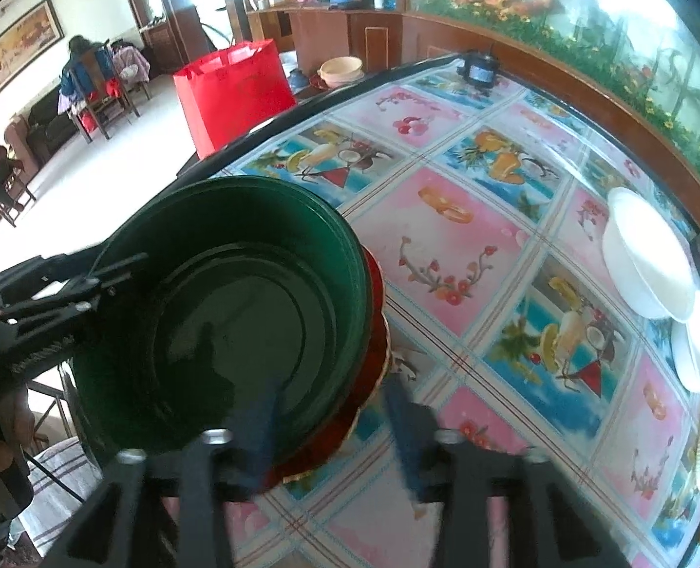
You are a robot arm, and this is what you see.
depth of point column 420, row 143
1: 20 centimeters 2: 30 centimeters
2
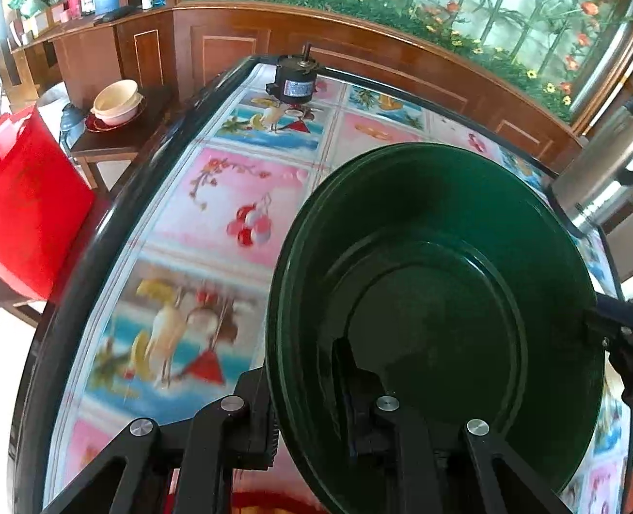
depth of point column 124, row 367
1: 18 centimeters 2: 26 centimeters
1
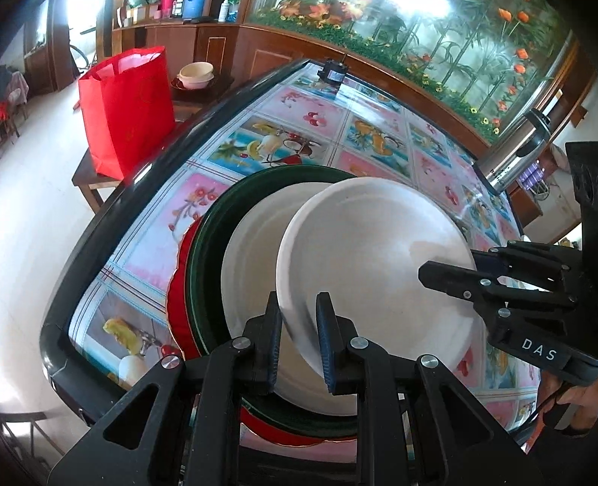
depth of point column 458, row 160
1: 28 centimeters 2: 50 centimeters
2
